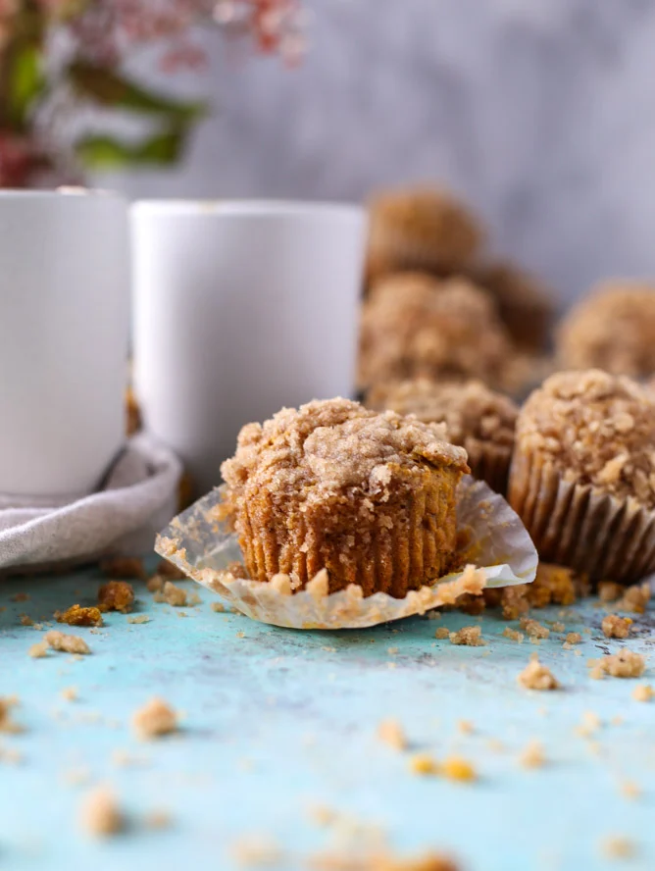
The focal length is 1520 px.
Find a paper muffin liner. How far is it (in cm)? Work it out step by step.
Position in the image: (349, 607)
Endpoints: (161, 554), (537, 557)
Apparent span = sqrt((537 - 161)^2 + (557 - 554)^2) = 376 px
Real span: about 10.9 cm
Depth = focal length * real span / apparent span = 1520 * 10.9 / 376 = 44.1 cm
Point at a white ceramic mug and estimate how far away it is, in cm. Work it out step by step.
Position in the image: (240, 316)
Endpoints: (168, 443), (305, 204)
Apparent span = sqrt((305 - 168)^2 + (443 - 204)^2) = 275 px
Real span: about 9.7 cm
Depth = focal length * real span / apparent span = 1520 * 9.7 / 275 = 53.6 cm
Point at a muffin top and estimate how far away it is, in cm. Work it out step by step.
Position in the image: (336, 453)
Endpoints: (221, 467), (460, 447)
Apparent span = sqrt((460 - 221)^2 + (467 - 447)^2) = 240 px
Real span: about 6.8 cm
Depth = focal length * real span / apparent span = 1520 * 6.8 / 240 = 43.1 cm
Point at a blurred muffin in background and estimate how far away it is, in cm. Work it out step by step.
Position in the image: (431, 332)
Endpoints: (363, 324), (510, 341)
Apparent span = sqrt((510 - 363)^2 + (341 - 324)^2) = 148 px
Real span: about 6.7 cm
Depth = focal length * real span / apparent span = 1520 * 6.7 / 148 = 68.8 cm
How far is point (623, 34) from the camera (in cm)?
81.4
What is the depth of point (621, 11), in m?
0.81
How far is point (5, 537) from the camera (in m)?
0.44
